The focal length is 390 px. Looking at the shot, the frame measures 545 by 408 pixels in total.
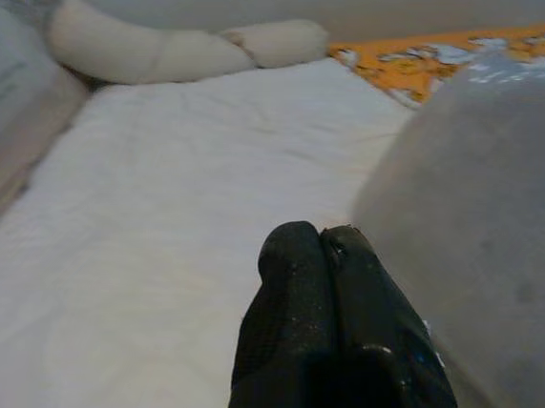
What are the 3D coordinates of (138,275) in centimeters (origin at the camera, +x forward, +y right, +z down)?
(45.2, -15.2, 8.3)

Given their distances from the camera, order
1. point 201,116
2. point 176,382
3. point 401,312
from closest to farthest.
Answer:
point 401,312, point 176,382, point 201,116

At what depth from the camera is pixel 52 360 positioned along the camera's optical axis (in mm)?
365

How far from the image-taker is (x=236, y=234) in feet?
1.667

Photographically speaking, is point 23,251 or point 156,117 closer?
point 23,251

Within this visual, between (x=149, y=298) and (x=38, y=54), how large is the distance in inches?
29.72

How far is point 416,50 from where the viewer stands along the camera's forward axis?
1.156 meters

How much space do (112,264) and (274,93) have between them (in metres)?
0.608

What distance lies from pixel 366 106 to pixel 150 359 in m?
0.681

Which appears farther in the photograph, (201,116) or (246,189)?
(201,116)

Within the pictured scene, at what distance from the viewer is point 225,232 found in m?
0.511

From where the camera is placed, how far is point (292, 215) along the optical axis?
0.533m

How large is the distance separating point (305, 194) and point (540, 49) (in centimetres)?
98.5

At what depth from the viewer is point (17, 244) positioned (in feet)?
1.705

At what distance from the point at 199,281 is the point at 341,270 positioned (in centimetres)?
38.4

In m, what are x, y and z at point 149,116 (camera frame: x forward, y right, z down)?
(0.876, -0.269, -0.189)

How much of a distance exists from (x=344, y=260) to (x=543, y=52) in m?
1.301

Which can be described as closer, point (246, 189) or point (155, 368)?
point (155, 368)

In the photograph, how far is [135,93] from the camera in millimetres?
1004

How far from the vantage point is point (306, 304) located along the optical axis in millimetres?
64

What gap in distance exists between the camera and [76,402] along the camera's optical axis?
0.329 metres

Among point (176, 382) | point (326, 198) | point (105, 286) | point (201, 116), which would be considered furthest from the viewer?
point (201, 116)

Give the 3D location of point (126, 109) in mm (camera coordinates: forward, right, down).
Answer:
(923, -335, -217)
